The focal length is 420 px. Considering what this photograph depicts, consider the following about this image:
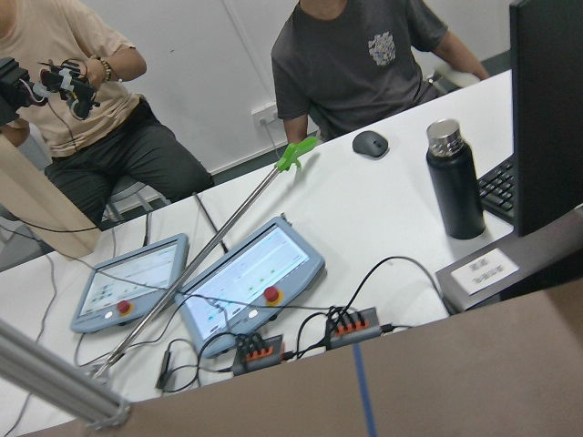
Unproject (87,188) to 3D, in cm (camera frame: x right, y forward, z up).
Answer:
(-72.4, 149.0, 10.0)

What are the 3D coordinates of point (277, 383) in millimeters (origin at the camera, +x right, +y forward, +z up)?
(-21, 584, -231)

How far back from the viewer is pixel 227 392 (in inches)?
23.83

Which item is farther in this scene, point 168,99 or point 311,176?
point 168,99

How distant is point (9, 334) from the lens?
508 mm

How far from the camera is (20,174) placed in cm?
111.5

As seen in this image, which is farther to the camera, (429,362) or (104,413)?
(104,413)

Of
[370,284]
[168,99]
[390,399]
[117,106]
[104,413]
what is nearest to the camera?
[390,399]

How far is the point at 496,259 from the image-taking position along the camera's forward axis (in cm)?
62.1

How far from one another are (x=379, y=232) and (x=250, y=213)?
361 millimetres

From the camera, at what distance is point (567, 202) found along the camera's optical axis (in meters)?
0.544

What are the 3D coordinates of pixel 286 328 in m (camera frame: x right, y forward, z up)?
(-0.011, 0.772, -0.204)

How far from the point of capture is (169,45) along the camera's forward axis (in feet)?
6.962

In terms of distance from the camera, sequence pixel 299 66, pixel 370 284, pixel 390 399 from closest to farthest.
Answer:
pixel 390 399, pixel 370 284, pixel 299 66

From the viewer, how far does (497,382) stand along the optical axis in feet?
1.550

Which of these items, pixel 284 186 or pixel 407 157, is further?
pixel 284 186

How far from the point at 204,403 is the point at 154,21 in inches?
77.35

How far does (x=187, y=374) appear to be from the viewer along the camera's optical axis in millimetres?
785

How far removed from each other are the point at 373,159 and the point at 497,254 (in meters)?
0.453

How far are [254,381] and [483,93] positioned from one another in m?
0.863

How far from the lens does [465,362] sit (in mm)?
502

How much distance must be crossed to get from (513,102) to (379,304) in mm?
419

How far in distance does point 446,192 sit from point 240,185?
0.643 metres
